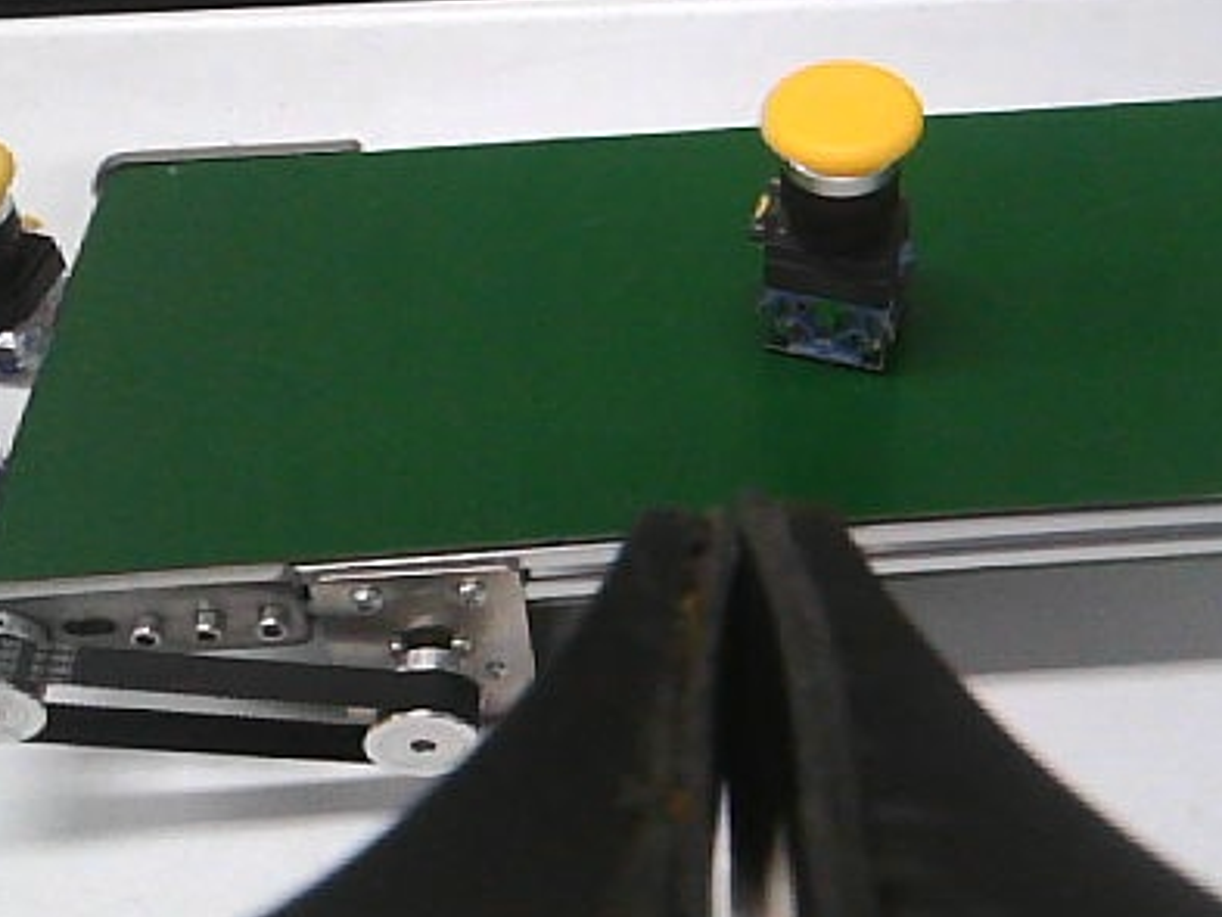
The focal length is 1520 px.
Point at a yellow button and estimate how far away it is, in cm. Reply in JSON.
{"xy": [837, 116], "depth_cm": 35.2}
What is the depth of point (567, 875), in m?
0.07
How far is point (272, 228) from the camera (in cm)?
44.1
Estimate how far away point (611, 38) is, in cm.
62.2
